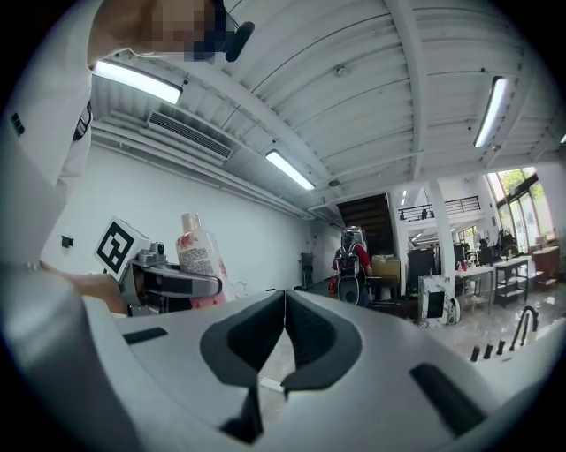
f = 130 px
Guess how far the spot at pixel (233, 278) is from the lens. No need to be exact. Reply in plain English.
Measured from the camera, the spot at pixel (233, 278) is 2.6 m away.
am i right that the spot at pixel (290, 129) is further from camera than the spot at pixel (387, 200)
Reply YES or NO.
NO
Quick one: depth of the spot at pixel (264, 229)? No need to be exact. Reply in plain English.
The distance between the camera and the spot at pixel (264, 229) comes out to 3.5 m.
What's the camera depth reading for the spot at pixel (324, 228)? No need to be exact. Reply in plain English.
The scene depth at the spot at pixel (324, 228) is 5.7 m.
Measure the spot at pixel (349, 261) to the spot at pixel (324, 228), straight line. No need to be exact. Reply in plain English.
The actual distance between the spot at pixel (349, 261) and the spot at pixel (324, 228) is close to 3.8 m.
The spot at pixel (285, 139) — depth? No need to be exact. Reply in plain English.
By my estimate, the spot at pixel (285, 139) is 1.8 m from the camera.
